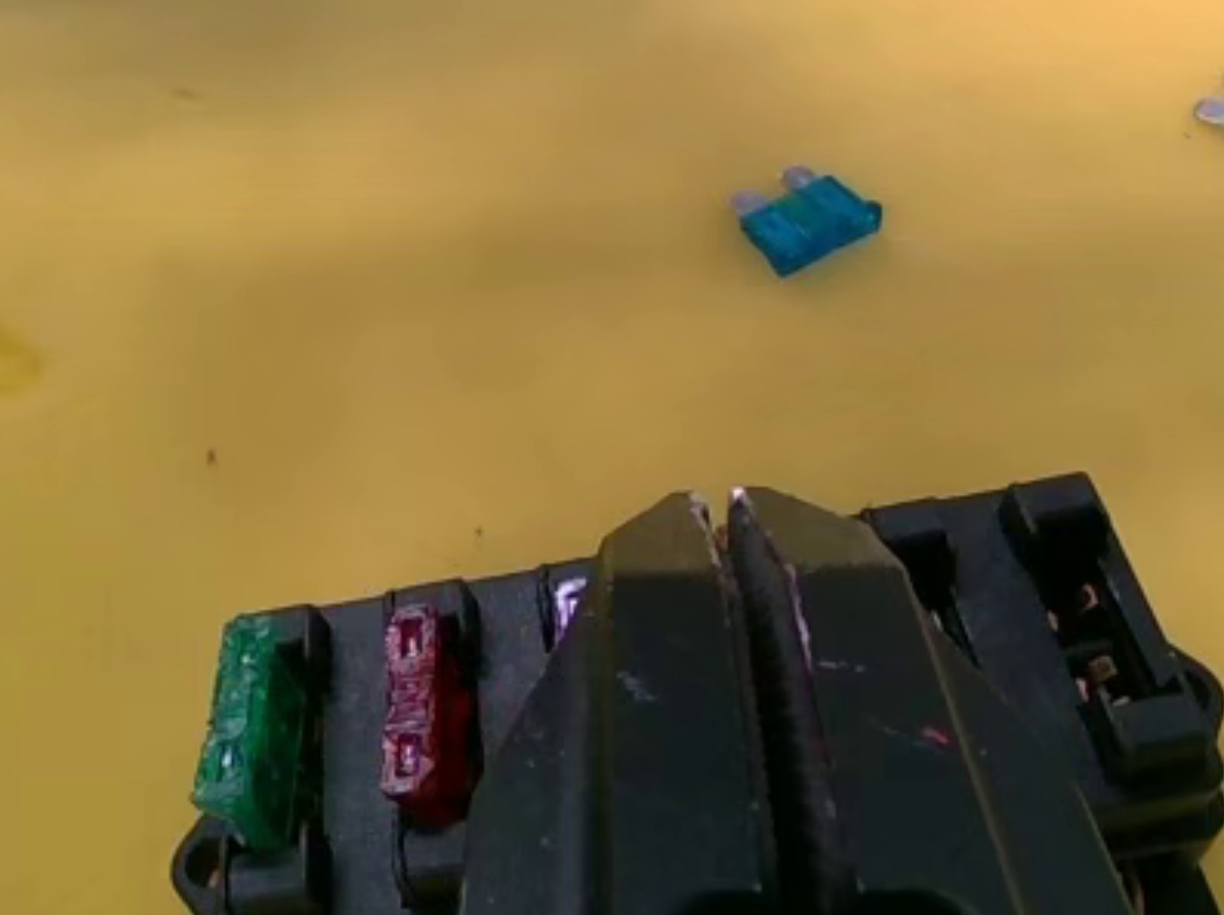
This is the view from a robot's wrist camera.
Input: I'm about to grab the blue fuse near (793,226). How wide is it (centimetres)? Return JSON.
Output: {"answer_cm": 1.6}
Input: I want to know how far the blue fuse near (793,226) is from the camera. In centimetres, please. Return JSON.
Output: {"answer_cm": 17.9}
